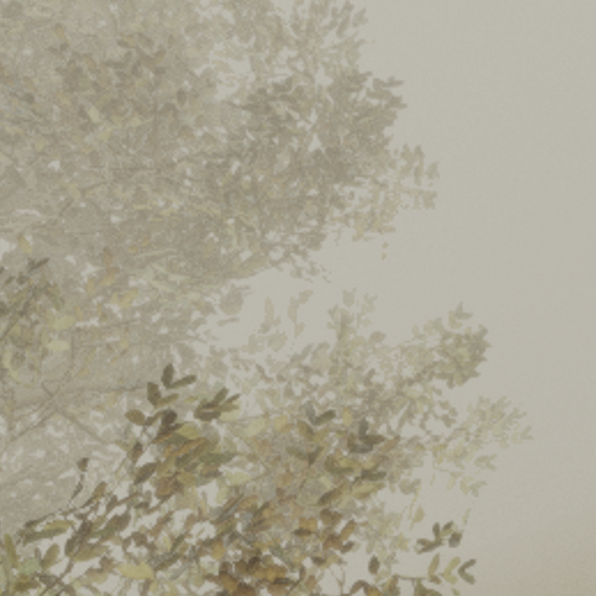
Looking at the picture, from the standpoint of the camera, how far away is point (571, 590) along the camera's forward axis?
17.4m

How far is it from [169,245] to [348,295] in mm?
2508

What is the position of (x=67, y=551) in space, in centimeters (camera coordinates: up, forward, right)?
(-129, 399, -110)

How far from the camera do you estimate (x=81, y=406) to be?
345 inches

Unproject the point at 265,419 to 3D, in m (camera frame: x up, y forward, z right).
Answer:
(-0.84, 5.10, -0.17)

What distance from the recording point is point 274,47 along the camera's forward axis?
7499 millimetres

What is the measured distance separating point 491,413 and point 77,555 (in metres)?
5.00

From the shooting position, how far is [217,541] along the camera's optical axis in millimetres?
4072

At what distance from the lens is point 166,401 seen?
4042 millimetres

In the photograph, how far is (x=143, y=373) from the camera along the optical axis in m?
10.2

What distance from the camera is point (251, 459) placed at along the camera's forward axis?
17.2ft

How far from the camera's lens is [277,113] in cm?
682

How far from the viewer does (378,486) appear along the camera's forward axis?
417 cm

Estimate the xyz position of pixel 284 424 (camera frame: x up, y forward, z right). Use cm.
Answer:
(-89, 518, -5)
